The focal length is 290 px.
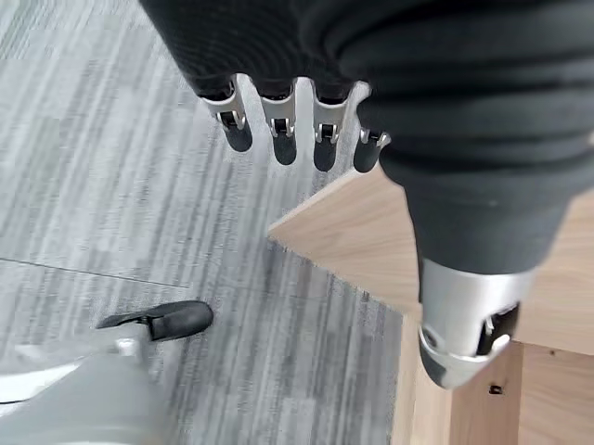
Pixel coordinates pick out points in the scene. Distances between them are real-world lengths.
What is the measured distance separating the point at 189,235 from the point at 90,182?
0.626 ft

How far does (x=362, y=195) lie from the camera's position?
27.0 centimetres

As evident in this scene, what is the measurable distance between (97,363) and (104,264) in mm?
327

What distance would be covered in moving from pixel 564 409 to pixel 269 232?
777mm

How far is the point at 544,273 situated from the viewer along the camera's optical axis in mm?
252

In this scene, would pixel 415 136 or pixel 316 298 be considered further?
pixel 316 298

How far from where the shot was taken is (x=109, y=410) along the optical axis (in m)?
0.169

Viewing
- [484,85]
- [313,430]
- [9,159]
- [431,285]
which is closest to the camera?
[484,85]

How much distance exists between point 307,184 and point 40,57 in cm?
54.6

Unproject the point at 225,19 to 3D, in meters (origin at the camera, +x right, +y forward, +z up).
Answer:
(-0.017, 0.066, 0.049)

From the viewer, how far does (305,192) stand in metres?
0.659

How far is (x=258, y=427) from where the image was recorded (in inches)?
22.39

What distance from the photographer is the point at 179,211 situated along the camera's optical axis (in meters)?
0.561

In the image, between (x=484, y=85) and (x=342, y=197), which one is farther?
(x=342, y=197)

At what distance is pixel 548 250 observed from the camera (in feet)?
0.219

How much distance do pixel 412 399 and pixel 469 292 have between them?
27.33 inches

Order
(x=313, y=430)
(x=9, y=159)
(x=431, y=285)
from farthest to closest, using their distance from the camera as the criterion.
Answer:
(x=313, y=430), (x=9, y=159), (x=431, y=285)

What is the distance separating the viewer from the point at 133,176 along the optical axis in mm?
541

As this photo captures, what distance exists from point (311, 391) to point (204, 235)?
15.63 inches

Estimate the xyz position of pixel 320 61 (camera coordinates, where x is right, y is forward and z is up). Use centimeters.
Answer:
(0.4, 7.3, 4.4)

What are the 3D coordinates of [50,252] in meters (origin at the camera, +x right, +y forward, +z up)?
(-0.424, 0.485, -0.026)

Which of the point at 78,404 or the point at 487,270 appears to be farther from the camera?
the point at 78,404

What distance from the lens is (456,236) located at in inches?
2.66
